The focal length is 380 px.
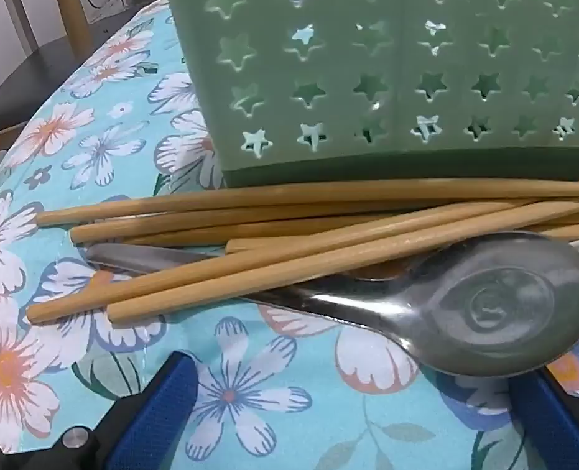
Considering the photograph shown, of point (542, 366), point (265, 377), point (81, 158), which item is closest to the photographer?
point (542, 366)

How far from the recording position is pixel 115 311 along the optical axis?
0.387 ft

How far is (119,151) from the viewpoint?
0.191 meters

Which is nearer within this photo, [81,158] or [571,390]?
[571,390]

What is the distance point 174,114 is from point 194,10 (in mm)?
127

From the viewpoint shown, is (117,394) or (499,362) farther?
(117,394)

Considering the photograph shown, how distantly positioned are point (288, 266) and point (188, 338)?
0.041 metres

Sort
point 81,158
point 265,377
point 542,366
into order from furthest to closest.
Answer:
point 81,158, point 265,377, point 542,366

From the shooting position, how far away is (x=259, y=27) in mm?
90

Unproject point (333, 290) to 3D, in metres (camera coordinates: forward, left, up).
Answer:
(0.116, -0.013, -0.017)

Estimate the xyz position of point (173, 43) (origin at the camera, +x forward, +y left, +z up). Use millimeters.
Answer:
(285, 103, 160)

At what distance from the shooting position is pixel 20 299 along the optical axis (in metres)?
0.139

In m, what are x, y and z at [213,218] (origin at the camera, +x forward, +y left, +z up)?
(0.134, 0.027, 0.006)

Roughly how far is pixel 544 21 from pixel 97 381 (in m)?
0.181

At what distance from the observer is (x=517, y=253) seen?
3.73 inches

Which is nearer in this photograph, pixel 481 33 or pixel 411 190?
pixel 481 33

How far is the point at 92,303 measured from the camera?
0.409ft

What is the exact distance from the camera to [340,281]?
0.385ft

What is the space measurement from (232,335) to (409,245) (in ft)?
0.201

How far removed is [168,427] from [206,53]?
0.101 metres

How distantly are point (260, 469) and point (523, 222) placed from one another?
0.114m

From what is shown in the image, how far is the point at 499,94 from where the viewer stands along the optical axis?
102 millimetres

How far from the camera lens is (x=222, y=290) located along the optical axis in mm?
115
